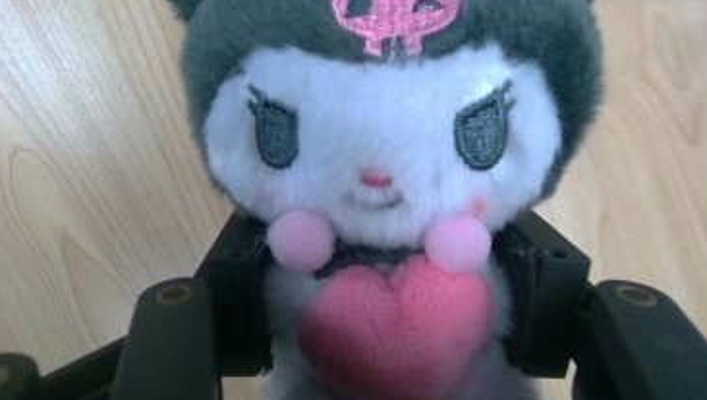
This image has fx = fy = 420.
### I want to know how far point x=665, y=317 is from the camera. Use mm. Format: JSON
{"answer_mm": 64}

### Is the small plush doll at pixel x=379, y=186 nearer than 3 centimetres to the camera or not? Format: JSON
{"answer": false}

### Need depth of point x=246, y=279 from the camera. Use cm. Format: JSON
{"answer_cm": 7.3}

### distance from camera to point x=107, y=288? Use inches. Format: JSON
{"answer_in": 7.4}

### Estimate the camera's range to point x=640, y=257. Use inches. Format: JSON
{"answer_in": 8.1}

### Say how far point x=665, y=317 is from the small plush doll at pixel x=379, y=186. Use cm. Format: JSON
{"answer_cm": 4.7}

